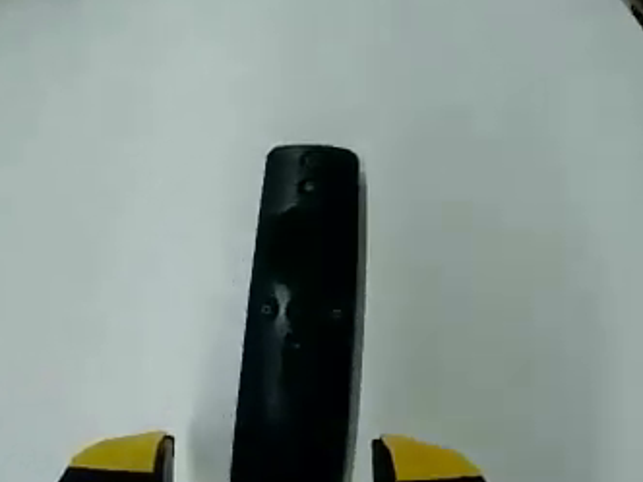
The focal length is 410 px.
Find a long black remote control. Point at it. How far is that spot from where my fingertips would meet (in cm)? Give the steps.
Where the fingertips would meet: at (266, 386), depth ~ 12.4 cm
Long black remote control: at (291, 419), depth ~ 12.3 cm
Ahead = object depth - fingertip depth = 12.3 - 12.4 = -0.1 cm
Right of the fingertips ~ 0.8 cm
Down from the fingertips ~ 1.1 cm
Total distance = sqrt(ahead**2 + right**2 + down**2) = sqrt((-0.1)**2 + 0.8**2 + 1.1**2) = 1.4 cm
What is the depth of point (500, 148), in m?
0.174
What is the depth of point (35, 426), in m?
0.141
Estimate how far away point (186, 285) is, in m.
0.161
